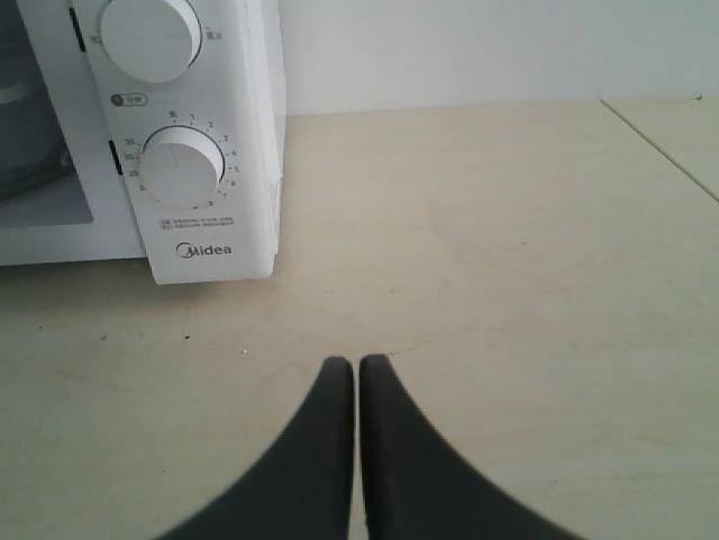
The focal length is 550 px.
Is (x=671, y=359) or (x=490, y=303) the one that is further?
(x=490, y=303)

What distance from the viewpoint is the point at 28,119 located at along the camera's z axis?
1.413ft

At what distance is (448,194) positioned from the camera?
0.520 meters

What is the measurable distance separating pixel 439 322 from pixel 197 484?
0.181m

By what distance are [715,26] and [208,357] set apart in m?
0.669

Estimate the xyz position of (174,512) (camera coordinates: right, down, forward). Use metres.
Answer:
(-0.090, 0.131, 0.276)

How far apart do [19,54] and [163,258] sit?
0.227m

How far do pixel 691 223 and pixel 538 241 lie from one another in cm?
13.6

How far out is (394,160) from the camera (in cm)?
57.7

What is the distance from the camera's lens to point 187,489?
0.285 meters

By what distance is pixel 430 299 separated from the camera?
0.399 meters

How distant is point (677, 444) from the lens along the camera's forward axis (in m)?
0.301

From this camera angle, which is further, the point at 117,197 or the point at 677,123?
the point at 677,123

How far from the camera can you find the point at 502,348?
35.9 centimetres

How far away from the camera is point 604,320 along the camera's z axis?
379 mm

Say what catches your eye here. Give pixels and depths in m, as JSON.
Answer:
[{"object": "microwave", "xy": [215, 146], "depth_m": 0.324}, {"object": "table", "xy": [661, 145], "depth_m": 0.591}]

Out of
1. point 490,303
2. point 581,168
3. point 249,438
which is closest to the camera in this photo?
point 249,438

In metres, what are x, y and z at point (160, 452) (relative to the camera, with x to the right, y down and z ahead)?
(-0.107, 0.112, 0.303)
